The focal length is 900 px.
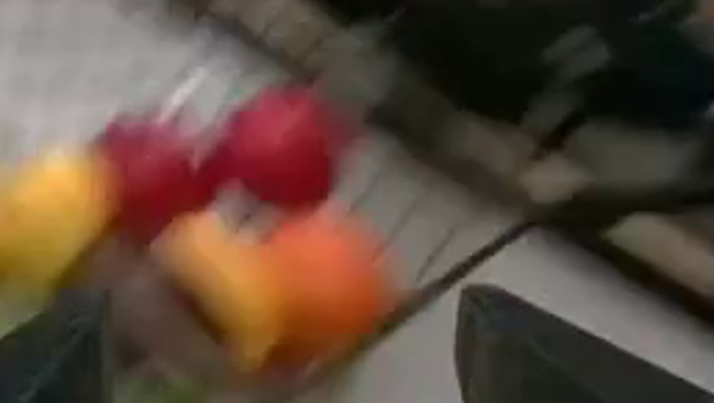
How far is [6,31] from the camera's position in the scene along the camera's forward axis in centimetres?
56.9

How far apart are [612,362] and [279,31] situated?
74.7 centimetres

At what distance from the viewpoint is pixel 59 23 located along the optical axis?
61.9 centimetres

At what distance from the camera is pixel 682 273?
846 mm

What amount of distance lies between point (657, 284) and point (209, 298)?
52.1cm

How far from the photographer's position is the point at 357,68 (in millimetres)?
837

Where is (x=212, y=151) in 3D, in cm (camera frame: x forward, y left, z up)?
(47.5, 7.8, 2.7)

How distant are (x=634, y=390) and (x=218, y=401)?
0.353 metres

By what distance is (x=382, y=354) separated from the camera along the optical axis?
20.54 inches

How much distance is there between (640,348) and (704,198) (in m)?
0.140

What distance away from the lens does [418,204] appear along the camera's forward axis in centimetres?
70.9

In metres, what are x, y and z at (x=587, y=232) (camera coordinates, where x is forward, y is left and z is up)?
(0.805, -0.189, -0.025)

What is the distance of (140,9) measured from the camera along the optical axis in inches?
28.13

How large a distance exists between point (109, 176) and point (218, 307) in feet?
0.296

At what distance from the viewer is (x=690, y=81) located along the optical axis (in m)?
2.752

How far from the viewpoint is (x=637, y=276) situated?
2.681 ft

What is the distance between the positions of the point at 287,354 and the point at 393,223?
24.0 centimetres

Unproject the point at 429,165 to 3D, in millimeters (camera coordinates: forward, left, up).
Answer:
(781, -57, 31)
